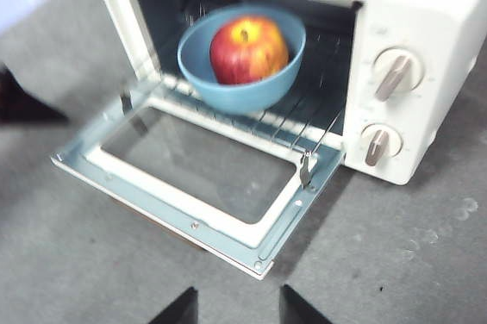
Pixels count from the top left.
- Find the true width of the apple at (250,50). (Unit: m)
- 0.069 m
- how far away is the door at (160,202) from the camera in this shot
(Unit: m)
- 0.378 m
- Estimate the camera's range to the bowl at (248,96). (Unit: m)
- 0.348 m
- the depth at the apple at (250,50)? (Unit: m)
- 0.346 m
